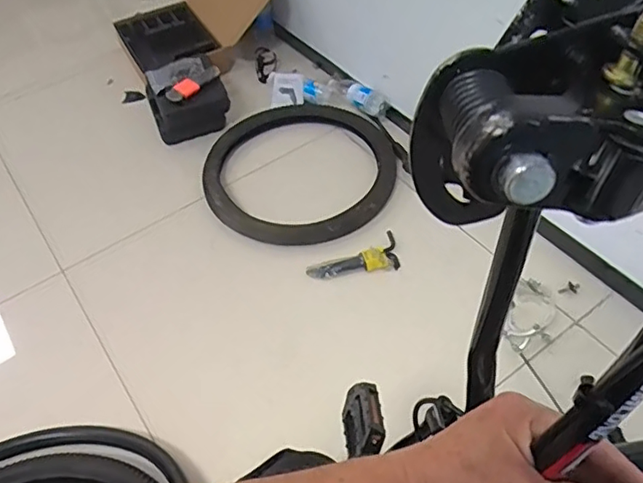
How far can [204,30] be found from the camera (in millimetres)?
1683

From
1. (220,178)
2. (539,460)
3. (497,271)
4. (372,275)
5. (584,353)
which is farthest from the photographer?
(220,178)

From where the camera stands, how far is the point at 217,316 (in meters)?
1.28

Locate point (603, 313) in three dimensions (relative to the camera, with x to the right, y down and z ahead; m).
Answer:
(0.569, 0.145, 1.130)

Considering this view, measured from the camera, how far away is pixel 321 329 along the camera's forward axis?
127.2cm

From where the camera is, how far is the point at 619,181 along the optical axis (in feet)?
0.35

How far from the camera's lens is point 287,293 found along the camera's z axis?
1249 millimetres

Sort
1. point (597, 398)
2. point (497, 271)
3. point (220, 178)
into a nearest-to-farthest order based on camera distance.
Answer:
1. point (597, 398)
2. point (497, 271)
3. point (220, 178)

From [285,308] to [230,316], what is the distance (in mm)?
127

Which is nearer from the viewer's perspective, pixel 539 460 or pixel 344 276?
pixel 539 460

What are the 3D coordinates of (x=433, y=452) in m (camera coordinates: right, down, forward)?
(0.066, 0.125, 0.331)

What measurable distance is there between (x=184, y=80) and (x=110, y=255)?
1.588 ft

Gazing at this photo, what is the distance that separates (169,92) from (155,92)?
2.24 inches

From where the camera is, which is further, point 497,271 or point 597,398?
point 497,271

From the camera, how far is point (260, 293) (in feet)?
4.10

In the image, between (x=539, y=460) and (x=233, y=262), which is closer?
(x=539, y=460)

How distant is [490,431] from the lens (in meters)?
0.33

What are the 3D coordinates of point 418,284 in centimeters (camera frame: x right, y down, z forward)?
(21.5, 9.4, 123.8)

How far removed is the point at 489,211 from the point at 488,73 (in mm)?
40

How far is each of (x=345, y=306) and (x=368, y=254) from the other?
128mm

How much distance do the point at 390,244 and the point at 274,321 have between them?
31.6 cm

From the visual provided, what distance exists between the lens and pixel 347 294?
124.8 centimetres

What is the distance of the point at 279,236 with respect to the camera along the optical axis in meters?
1.23
